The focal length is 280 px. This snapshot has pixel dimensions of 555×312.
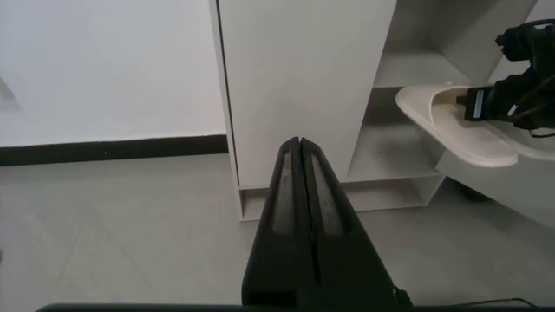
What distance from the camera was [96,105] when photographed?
0.674 meters

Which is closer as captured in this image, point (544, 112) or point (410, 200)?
point (544, 112)

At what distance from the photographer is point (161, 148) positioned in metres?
0.766

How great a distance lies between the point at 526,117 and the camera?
0.297 meters

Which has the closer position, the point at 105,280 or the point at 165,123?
the point at 105,280

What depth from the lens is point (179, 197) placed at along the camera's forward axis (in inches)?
27.85

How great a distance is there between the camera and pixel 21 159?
0.737 m

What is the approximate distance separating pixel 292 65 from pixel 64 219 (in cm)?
65.2

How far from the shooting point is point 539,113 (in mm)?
284

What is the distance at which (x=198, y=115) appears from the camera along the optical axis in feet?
2.383

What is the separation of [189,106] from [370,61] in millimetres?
461

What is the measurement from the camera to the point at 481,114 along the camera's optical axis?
341mm

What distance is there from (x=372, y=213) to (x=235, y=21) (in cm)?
54.9

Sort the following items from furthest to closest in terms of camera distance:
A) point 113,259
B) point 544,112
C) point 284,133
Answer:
point 113,259, point 284,133, point 544,112

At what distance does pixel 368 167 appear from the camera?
63.7cm

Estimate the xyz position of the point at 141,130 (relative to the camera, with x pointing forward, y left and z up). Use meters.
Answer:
(0.735, 0.353, 0.074)

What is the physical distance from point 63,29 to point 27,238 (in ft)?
1.541

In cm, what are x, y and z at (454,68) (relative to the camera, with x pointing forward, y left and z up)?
(55.5, -35.6, 18.1)

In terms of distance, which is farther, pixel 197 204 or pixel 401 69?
pixel 197 204

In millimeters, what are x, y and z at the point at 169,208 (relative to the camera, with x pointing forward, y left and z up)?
(687, 261, -122)

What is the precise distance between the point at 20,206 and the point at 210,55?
595 millimetres

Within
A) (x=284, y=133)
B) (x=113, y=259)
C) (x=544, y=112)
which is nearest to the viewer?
(x=544, y=112)

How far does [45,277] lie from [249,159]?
1.658ft
